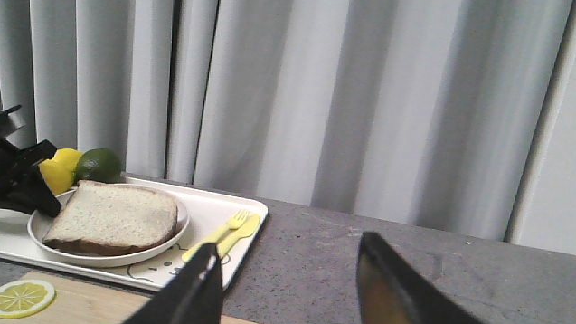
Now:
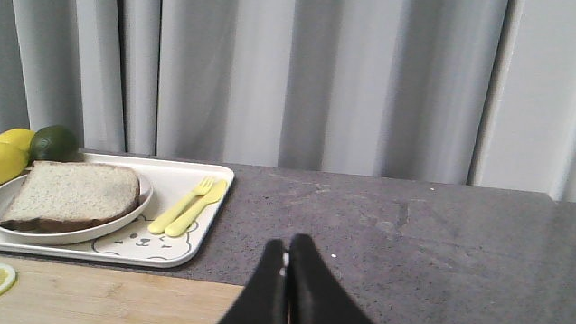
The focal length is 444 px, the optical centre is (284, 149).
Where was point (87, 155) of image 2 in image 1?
[129, 179]
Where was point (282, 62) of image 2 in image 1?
[324, 104]
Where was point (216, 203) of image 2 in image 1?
[249, 237]
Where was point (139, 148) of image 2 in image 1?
[178, 176]
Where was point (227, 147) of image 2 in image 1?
[262, 182]
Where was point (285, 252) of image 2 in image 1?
on the gripper
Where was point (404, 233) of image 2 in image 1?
[438, 287]
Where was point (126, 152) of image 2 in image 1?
[165, 179]
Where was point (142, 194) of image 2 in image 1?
[179, 222]
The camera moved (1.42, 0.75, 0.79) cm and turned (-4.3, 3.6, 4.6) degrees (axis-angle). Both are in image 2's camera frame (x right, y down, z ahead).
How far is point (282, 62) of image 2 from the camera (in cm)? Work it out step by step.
Match in image 1: (324, 104)
Lens distortion: small
Corrected for the turn = (324, 104) rotated by (4.3, -3.6, -4.6) degrees = (291, 68)
Disparity in x = 291 - 282 = 9 px, too small to triangulate
Depth by eye ≈ 72.2 cm
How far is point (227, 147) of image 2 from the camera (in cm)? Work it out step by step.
Match in image 1: (262, 182)
Lens distortion: small
Corrected for the turn = (262, 182) rotated by (4.3, -3.6, -4.6) degrees = (235, 152)
Disparity in x = 235 - 227 = 8 px, too small to triangulate
Depth by eye ≈ 83.7 cm
